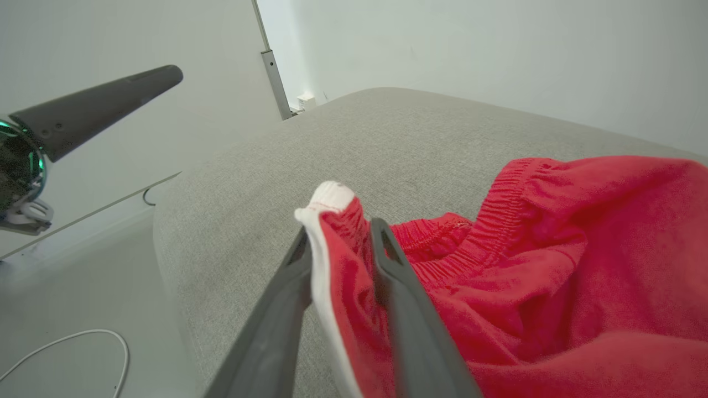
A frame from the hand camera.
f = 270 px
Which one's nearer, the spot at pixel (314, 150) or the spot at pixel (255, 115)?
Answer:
The spot at pixel (314, 150)
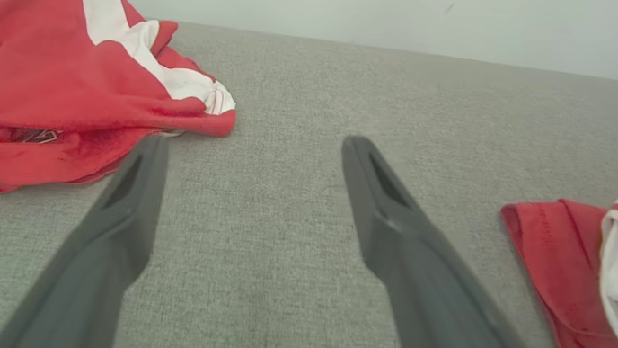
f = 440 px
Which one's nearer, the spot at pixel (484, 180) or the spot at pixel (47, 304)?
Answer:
The spot at pixel (47, 304)
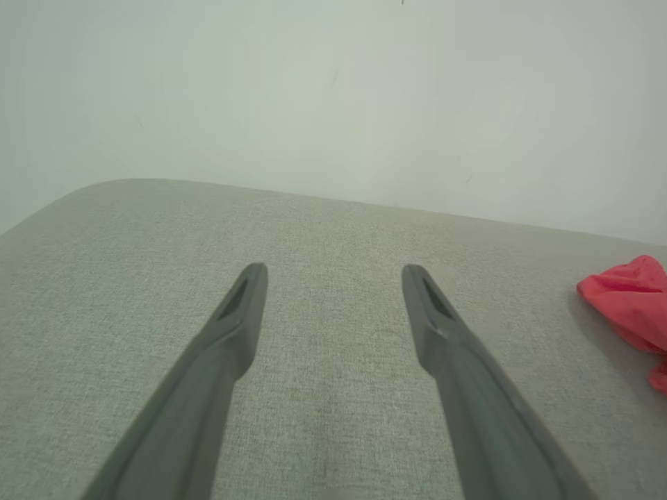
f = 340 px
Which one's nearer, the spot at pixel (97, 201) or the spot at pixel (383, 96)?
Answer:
The spot at pixel (97, 201)
